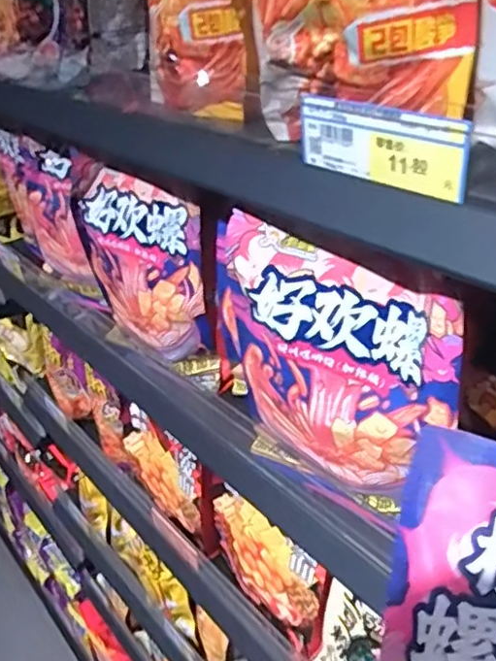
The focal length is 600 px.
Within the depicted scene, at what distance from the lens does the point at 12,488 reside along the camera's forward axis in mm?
1671

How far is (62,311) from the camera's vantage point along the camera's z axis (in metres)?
0.798

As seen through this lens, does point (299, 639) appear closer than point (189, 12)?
No

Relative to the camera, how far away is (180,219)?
0.520 metres

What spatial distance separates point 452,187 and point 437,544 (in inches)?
5.99

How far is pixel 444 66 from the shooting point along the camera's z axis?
27.4cm

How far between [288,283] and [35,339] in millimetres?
771

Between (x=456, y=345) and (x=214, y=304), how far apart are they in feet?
0.861

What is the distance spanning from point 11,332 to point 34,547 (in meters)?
0.840

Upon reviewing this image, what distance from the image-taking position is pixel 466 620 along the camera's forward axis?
215 millimetres

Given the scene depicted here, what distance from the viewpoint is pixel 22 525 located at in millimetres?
1639

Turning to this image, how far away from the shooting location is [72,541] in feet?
4.484

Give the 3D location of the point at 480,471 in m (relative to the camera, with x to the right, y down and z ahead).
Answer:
(0.090, 0.055, 0.231)

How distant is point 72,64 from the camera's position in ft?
1.663

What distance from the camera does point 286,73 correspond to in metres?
0.327

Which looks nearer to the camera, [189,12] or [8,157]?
[189,12]

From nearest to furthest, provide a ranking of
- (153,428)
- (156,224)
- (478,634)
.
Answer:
(478,634) < (156,224) < (153,428)

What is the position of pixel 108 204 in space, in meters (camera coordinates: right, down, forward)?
(-0.132, -0.119, 0.569)

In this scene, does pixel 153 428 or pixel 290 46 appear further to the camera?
pixel 153 428

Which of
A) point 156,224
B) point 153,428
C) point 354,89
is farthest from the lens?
point 153,428

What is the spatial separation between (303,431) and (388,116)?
0.234 metres

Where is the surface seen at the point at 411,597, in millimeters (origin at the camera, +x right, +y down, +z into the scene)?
(62, 102, 228)

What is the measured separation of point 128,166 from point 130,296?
12.5 cm
